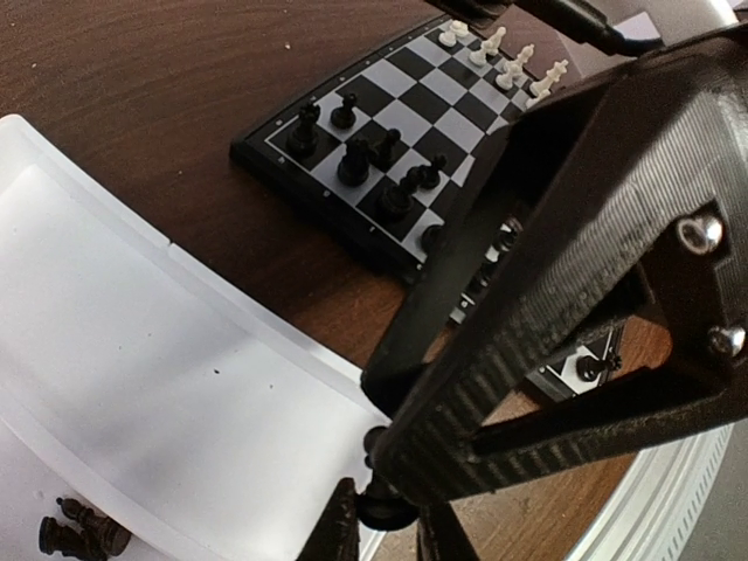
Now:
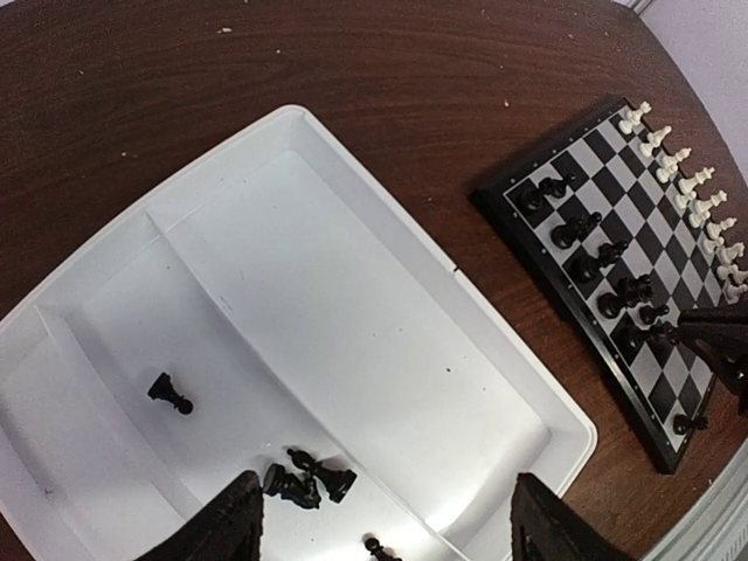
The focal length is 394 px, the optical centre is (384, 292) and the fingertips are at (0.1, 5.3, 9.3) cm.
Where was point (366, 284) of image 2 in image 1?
[106, 289]
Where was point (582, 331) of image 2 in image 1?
[403, 280]
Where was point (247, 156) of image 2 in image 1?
out of view
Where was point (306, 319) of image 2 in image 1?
[50, 346]
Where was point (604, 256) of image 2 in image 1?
[408, 179]
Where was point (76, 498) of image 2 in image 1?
out of view
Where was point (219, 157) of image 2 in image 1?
out of view
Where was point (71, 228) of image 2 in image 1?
out of view
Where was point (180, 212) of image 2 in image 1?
out of view
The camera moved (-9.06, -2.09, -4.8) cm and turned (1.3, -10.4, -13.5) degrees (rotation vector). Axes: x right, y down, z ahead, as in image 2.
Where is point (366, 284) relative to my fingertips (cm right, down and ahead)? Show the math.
Match in image 1: (106, 289)
Lens distortion: too large to triangulate
Depth by eye ≈ 22.9 cm
Right of the camera = (x - centre x) · depth / focal length = (366 - 384) · 22.9 / 394 = -1.0 cm
Down from the camera = (y - centre y) · depth / focal length = (284 - 292) · 22.9 / 394 = -0.5 cm
Offset = (right, down, depth) - fingertips = (-1.0, -0.5, 22.9) - (0.1, 5.3, 9.3) = (-1.1, -5.8, 13.6) cm
Between the fingers? no
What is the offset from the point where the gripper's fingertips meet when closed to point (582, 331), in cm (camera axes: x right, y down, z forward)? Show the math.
Match in image 1: (403, 280)
Lens distortion: too large to triangulate
Depth by eye ≈ 25.0 cm
Right of the camera ≈ 13.8 cm
Down from the camera ≈ 2.7 cm
Offset = (right, down, depth) - fingertips = (13.8, 2.7, 25.0) - (0.1, 5.3, 9.3) = (13.7, -2.6, 15.7) cm
Between the fingers? no
